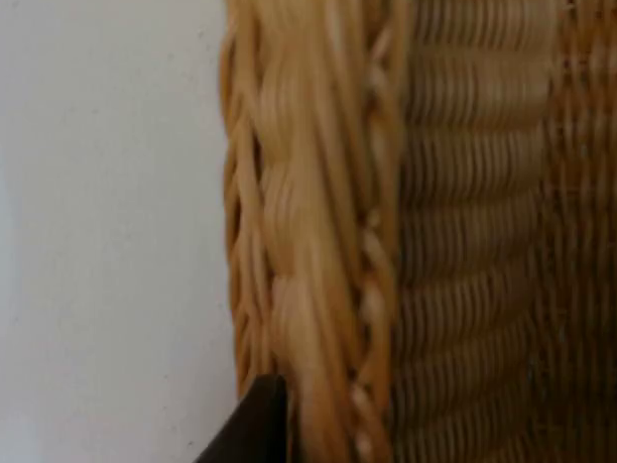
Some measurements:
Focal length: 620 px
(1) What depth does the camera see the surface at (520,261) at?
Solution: 17 centimetres.
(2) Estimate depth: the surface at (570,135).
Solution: 17 centimetres.
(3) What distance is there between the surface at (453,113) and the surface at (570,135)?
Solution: 4 centimetres.
